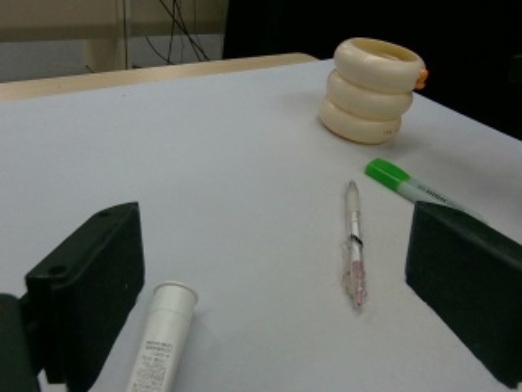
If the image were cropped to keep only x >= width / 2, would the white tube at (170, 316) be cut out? yes
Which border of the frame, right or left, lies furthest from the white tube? right
